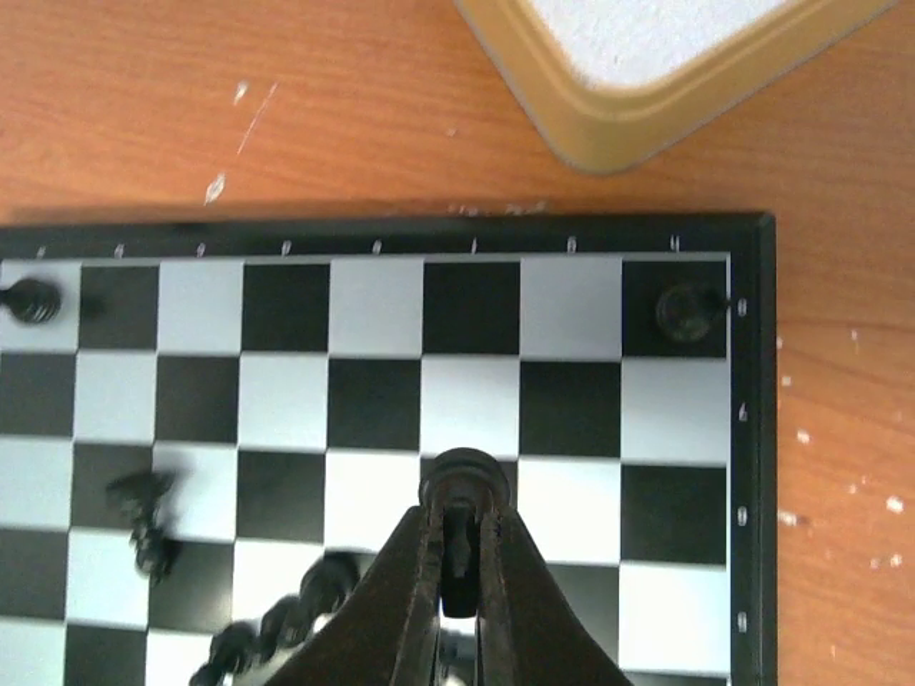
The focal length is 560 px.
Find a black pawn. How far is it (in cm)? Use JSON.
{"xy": [33, 300], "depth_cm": 19.3}
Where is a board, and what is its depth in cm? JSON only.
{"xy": [293, 365], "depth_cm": 18.7}
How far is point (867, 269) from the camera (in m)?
0.181
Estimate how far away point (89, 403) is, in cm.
19.7
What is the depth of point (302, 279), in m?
0.188
